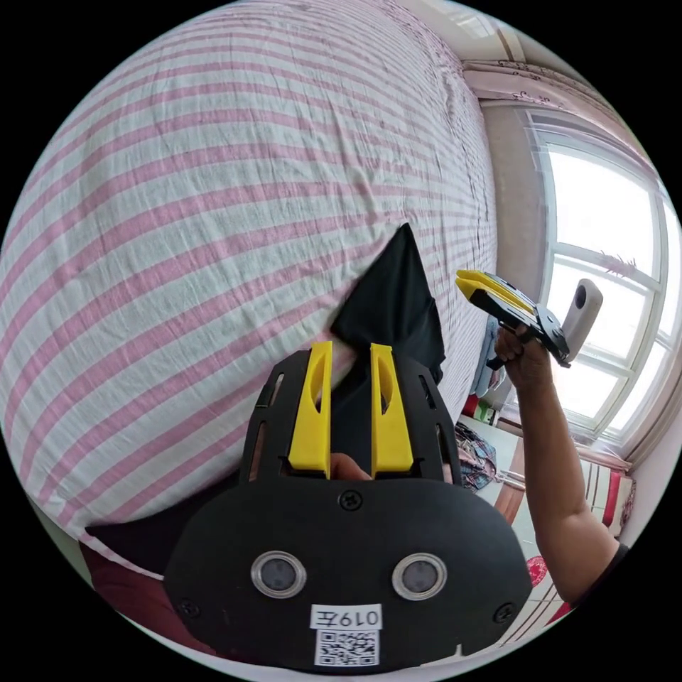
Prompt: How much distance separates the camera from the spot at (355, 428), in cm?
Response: 28.0 cm

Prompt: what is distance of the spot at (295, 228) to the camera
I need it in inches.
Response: 6.1 in

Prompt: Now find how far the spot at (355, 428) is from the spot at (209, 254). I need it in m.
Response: 0.274 m

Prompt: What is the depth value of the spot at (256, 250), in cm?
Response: 13.7 cm

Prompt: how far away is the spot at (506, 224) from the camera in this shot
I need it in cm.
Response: 101.9 cm

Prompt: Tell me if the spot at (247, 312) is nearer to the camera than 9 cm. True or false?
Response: false

